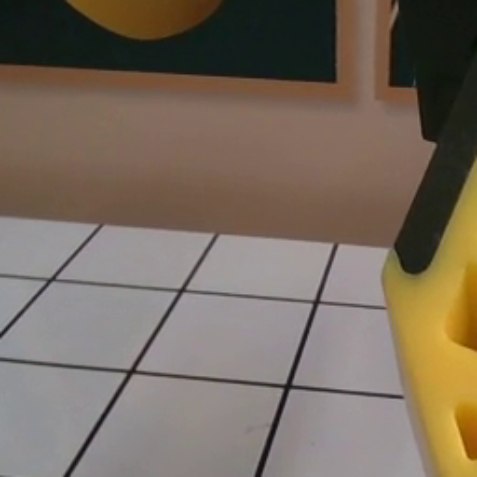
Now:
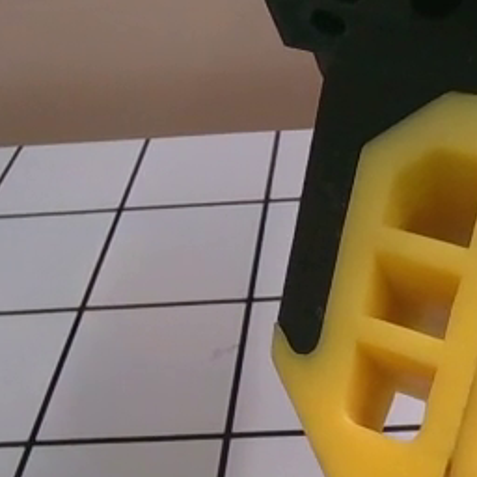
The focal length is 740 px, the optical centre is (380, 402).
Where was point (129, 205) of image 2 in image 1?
[190, 288]
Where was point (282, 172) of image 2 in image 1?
[334, 279]
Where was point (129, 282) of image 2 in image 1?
[179, 354]
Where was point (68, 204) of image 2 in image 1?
[135, 279]
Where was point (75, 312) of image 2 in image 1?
[124, 373]
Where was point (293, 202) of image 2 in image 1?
[341, 306]
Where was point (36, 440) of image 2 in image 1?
out of view
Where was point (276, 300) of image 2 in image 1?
[312, 390]
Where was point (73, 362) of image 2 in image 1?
[115, 418]
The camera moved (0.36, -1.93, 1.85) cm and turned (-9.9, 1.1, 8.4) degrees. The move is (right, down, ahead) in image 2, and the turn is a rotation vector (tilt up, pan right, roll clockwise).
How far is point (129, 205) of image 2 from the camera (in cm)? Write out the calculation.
Match in image 1: (190, 288)
Lens distortion: small
With the camera's turn undone = (190, 288) rotated by (9.9, -1.1, -8.4) degrees = (142, 184)
Parallax in y = 184 - 205 = -21 px
Pixels from centre = 184 - 402 = -218 px
Depth = (focal length * move down - pixels from centre * move ahead) / parallax = (740 * (-1.93) - (-218) * 1.85) / (-21) = (-1428.2 - (-403.3)) / (-21) = -1024.9 / (-21) = 48.8 cm
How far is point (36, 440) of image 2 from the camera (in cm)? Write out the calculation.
Match in image 1: out of view, so can't triangulate
Depth by eye ~ 36.7 cm
